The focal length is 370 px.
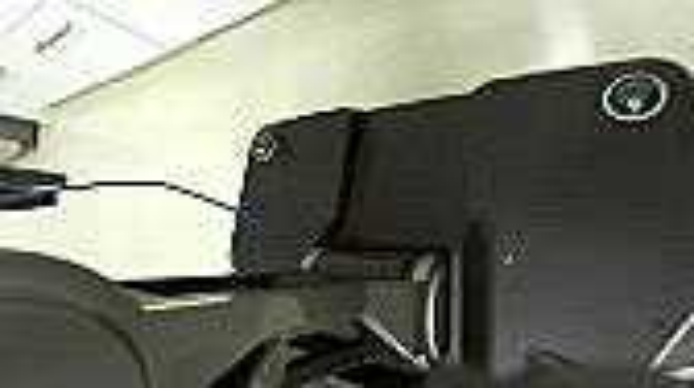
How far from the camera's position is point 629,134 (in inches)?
15.69

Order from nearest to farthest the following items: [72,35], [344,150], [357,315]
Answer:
1. [357,315]
2. [344,150]
3. [72,35]

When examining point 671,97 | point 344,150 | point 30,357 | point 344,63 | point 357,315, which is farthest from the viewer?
point 344,63

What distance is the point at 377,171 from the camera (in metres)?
0.600

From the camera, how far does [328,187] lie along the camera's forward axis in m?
0.597

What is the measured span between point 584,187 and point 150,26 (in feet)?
3.882

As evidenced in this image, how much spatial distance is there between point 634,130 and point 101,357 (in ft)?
1.607

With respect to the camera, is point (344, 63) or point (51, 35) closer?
point (344, 63)

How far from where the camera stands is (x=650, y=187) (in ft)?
1.256

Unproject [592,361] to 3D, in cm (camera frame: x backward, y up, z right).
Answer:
(-37.7, -17.0, 24.9)

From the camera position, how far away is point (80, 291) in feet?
0.425

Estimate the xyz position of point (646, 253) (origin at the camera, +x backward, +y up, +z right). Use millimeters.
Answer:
(-377, -61, 303)

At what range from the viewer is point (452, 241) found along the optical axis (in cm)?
48.2

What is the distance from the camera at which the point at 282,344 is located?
23.7 cm

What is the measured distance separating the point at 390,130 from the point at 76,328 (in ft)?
1.764

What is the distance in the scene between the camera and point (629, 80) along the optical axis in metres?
0.402

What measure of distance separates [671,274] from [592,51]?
48.8 centimetres

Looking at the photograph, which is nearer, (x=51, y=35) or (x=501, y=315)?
(x=501, y=315)

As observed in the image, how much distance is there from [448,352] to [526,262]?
133 mm

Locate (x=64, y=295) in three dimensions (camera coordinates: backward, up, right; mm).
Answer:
(-125, -34, -94)

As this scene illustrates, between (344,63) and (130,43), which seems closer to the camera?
(344,63)

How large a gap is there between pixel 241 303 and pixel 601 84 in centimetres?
44.2

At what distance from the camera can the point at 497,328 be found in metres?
0.415
